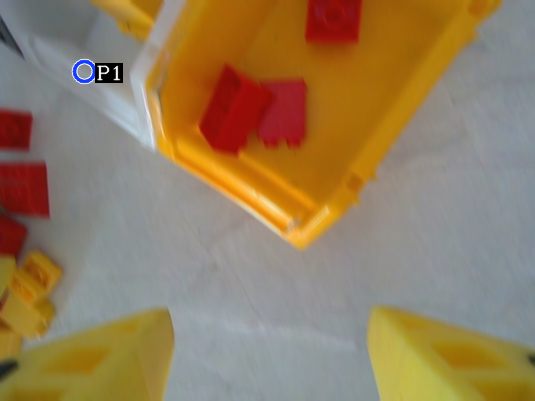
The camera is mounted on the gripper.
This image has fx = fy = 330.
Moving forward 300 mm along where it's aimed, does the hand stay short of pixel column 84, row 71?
no
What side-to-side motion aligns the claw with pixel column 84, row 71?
The left/right gap between the gripper fingers and pixel column 84, row 71 measures 123 mm to the left.
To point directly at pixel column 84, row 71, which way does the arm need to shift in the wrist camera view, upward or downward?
In this camera frame, the fingers aim at pixel column 84, row 71 once they move up.
